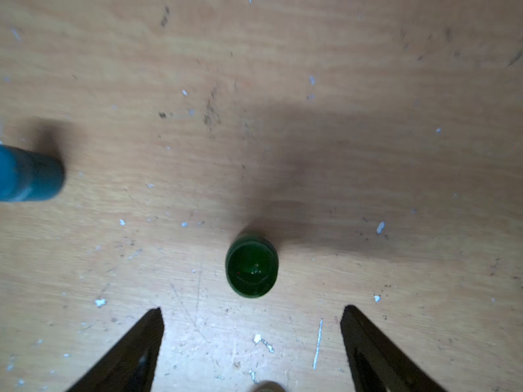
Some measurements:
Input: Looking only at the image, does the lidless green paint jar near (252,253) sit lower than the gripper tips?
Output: No.
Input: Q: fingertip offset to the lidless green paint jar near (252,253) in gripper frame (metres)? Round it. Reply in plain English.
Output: The lidless green paint jar near (252,253) is 0.00 meters right, 0.00 meters up and 0.04 meters forward.
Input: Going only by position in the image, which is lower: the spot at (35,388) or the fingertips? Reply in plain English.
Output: In the image, the spot at (35,388) appears lower than the fingertips.
